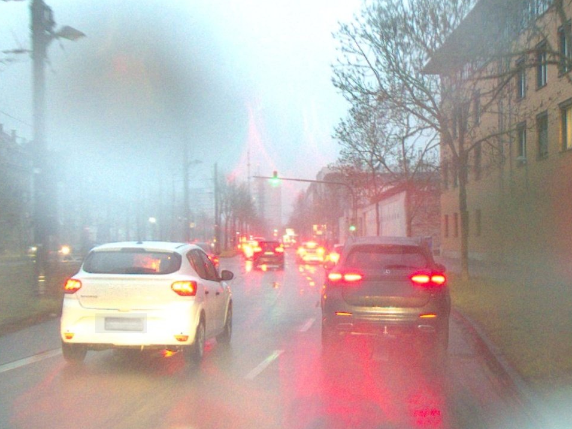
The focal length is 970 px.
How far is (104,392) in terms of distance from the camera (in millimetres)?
11178

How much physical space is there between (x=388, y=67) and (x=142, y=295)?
22.2m

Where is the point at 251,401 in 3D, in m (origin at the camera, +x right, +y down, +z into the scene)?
(-0.39, 2.09, 11.29)

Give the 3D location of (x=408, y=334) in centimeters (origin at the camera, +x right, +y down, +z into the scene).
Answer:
(166, 154, 1298)

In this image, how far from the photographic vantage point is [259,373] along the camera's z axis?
37.0ft

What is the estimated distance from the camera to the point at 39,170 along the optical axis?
23.3 metres

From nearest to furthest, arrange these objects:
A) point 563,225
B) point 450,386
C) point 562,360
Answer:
point 562,360 → point 450,386 → point 563,225

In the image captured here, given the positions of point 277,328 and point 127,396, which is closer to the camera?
point 127,396

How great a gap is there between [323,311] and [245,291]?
6.14 feet

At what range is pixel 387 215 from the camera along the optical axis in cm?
1310

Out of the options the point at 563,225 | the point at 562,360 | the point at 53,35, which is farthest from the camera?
the point at 563,225

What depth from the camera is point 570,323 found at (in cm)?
1521

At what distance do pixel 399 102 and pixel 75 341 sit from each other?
20.3 metres

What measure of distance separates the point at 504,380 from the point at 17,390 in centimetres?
612

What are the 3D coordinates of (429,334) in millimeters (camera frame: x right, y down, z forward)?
(1932, 1537, 12940)

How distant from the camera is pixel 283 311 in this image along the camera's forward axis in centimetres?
1313

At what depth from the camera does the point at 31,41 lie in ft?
77.3

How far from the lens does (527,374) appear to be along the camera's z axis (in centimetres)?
1048

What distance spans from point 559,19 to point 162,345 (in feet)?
33.3

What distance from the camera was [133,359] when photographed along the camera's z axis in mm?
11174

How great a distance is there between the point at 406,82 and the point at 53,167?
38.4ft

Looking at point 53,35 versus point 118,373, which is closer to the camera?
point 118,373

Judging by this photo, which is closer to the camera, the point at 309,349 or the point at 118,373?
the point at 118,373
